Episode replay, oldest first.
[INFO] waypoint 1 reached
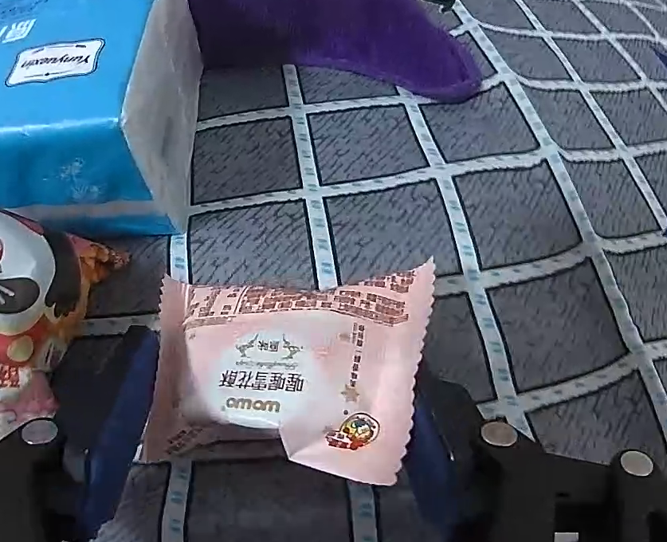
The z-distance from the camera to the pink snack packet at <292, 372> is 0.103 metres.
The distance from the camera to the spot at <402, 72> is 0.178 metres.
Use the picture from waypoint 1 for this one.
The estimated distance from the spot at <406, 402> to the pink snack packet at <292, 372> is 0.025 metres.
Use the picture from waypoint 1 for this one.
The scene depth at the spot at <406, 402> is 0.097 metres.
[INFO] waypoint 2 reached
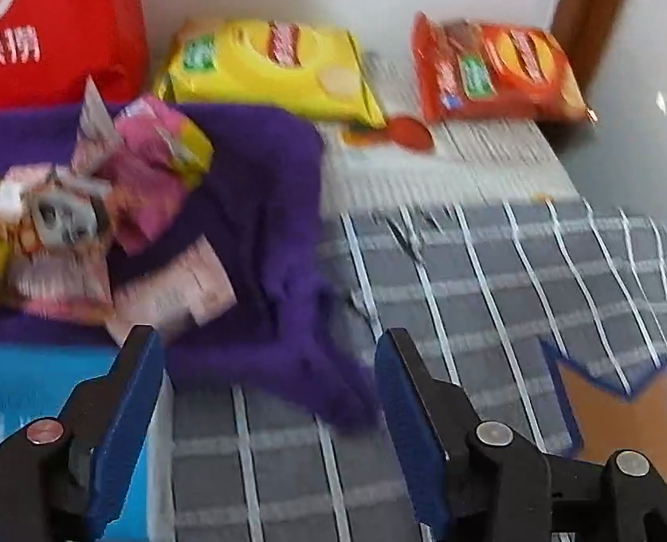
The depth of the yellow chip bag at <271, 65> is 0.375 metres.
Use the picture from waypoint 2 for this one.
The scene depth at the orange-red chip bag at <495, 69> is 0.425 metres.
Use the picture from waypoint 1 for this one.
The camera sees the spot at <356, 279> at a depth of 0.139 metres.
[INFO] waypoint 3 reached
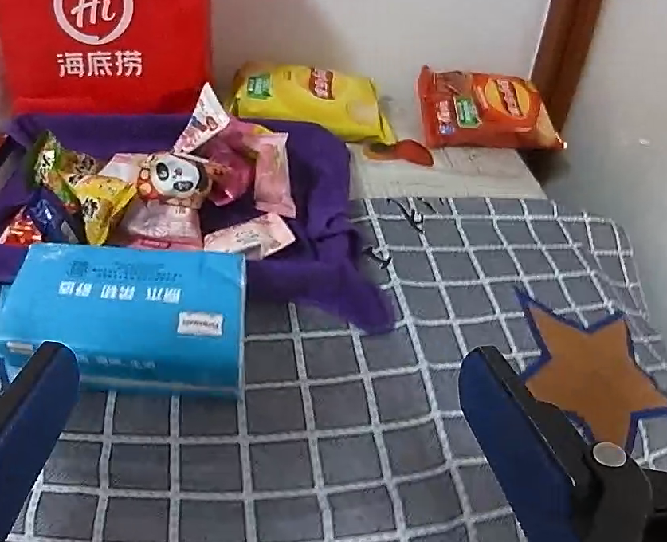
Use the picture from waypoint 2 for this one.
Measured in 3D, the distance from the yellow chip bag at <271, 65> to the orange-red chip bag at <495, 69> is 0.216 metres.
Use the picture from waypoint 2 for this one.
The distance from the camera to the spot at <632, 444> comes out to 0.265 metres.
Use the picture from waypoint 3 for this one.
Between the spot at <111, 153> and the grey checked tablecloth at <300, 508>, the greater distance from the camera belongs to the spot at <111, 153>.
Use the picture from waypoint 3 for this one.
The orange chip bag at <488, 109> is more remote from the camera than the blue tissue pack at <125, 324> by 0.299 metres.
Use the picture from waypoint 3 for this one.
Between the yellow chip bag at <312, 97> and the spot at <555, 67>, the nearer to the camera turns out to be the yellow chip bag at <312, 97>.
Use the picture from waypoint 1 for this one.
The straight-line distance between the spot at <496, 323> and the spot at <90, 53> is 0.132 metres.
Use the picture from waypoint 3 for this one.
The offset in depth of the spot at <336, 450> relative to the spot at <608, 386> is -0.050 metres.
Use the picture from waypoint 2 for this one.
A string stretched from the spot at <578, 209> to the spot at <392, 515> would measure 0.287 metres.
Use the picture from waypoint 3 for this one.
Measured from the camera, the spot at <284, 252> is 0.387 metres away.
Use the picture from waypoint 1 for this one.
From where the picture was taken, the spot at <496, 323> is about 0.132 metres away.
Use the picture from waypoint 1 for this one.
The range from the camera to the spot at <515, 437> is 0.082 metres.
